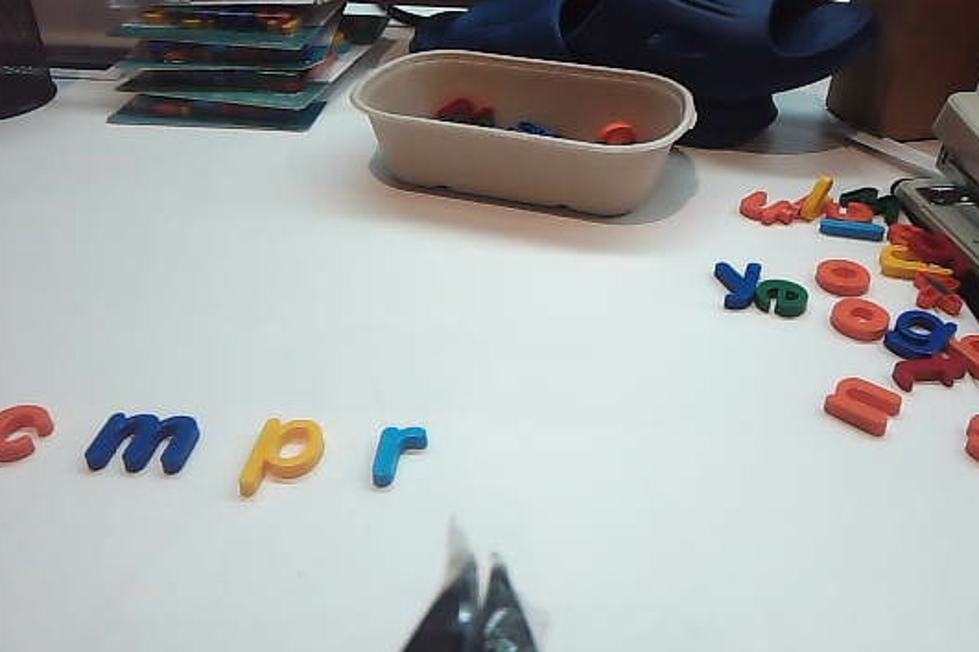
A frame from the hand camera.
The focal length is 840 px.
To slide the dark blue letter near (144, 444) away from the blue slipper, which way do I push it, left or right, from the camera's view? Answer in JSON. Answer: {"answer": "left"}
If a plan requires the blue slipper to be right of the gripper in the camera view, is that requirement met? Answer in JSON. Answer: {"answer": "yes"}
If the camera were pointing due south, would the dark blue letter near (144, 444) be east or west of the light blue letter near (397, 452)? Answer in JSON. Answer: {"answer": "east"}
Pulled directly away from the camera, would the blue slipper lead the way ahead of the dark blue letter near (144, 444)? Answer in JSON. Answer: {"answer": "yes"}
